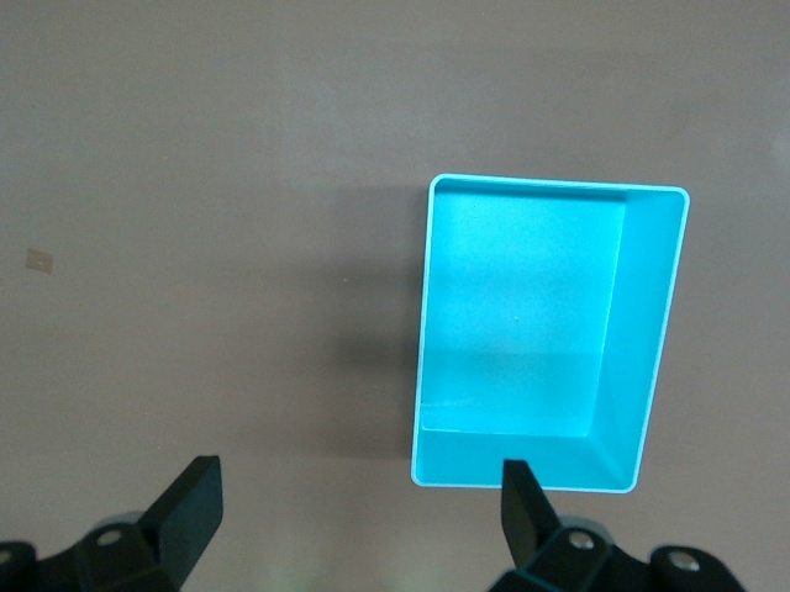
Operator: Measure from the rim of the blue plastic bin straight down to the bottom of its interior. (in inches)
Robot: roughly 4 inches
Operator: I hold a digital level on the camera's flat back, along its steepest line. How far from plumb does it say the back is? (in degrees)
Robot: roughly 77°
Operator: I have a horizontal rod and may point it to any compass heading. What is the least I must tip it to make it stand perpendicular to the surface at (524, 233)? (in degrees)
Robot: roughly 89°
